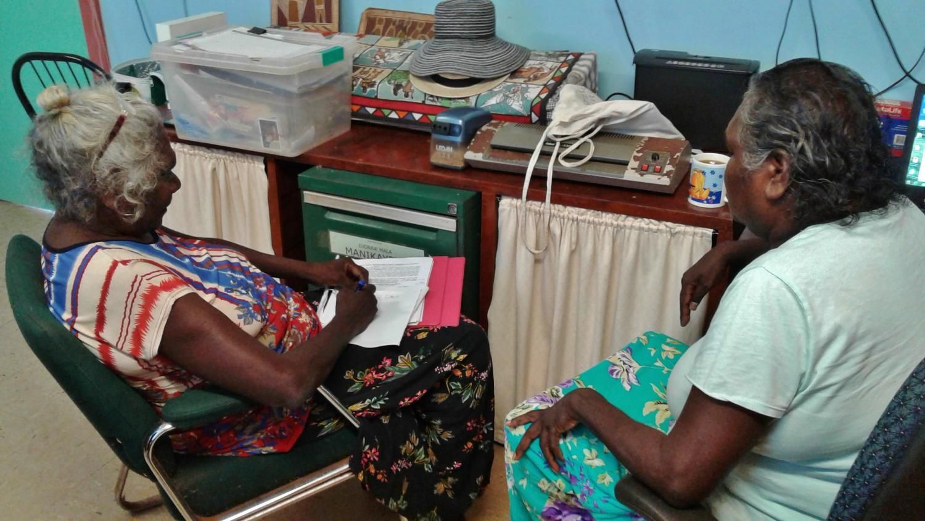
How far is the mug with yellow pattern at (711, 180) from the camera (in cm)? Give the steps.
Edges: (708, 152), (708, 208)
Actual size ~ 12.3 cm
Apparent size = 208 - 152 = 56 px
Focal length ~ 700 px
Depth = focal length * actual size / apparent size = 700 * 12.3 / 56 = 153.8 cm
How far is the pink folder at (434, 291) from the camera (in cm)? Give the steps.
Edges: (444, 256), (427, 326)
Actual size ~ 16.7 cm
Apparent size = sqrt((444 - 427)**2 + (326 - 256)**2) = 72 px
Depth = focal length * actual size / apparent size = 700 * 16.7 / 72 = 162.4 cm
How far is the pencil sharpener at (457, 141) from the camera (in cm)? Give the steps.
Edges: (461, 106), (461, 169)
Actual size ~ 16.0 cm
Apparent size = 169 - 106 = 63 px
Depth = focal length * actual size / apparent size = 700 * 16.0 / 63 = 177.8 cm
